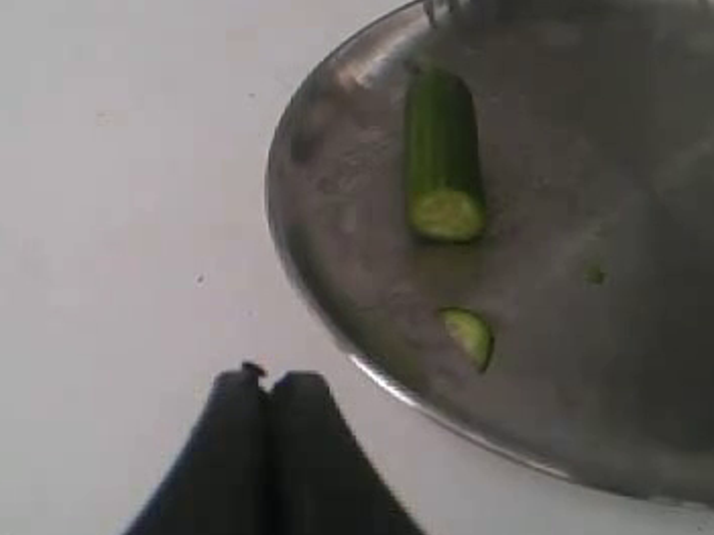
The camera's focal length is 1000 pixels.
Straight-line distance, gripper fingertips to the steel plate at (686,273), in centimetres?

23.2

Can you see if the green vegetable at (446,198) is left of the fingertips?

No.

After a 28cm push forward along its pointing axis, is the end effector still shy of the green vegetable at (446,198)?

No.

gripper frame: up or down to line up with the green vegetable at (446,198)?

down

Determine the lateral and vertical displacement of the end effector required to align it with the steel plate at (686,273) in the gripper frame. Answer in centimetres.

13.1 right, 6.5 down

